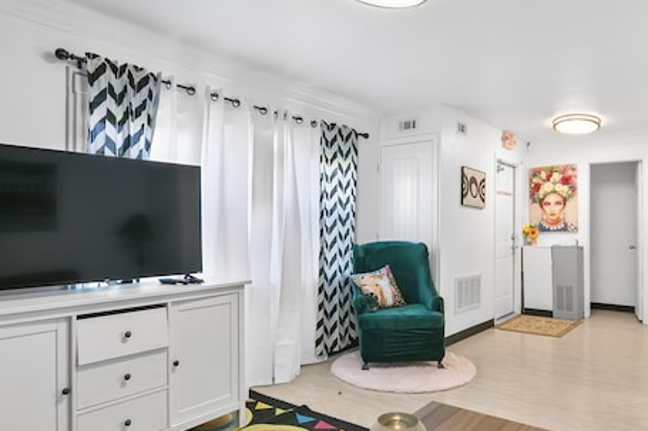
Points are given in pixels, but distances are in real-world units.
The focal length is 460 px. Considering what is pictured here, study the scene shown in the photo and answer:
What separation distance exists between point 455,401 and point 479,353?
1.32m

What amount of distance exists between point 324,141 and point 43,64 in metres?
2.22

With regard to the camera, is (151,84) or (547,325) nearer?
(151,84)

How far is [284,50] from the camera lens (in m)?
3.20

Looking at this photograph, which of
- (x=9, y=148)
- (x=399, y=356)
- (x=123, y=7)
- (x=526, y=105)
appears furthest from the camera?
(x=526, y=105)

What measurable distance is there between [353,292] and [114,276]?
2.05 meters

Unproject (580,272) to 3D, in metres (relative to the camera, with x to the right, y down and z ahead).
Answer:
(3.23, 0.72, 5.70)

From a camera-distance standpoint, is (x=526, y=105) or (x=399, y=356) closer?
(x=399, y=356)

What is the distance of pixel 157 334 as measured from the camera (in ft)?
7.52

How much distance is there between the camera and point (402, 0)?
2253mm

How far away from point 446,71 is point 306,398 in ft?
8.64

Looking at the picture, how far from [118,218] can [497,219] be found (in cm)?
451

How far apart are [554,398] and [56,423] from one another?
2.96m

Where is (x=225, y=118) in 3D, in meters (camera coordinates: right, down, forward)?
(-0.70, -0.69, 3.38)

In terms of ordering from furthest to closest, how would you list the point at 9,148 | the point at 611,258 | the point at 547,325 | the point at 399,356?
the point at 611,258 → the point at 547,325 → the point at 399,356 → the point at 9,148

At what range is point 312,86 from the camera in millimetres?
3982

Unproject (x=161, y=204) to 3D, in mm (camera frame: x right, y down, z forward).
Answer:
(-900, -60, 2597)

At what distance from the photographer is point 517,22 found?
271 centimetres

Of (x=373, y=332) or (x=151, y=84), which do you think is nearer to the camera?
(x=151, y=84)

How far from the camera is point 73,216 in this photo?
7.32 feet

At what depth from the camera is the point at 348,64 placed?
11.4 ft

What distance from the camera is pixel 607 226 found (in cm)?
643

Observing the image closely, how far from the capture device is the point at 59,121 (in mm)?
2558
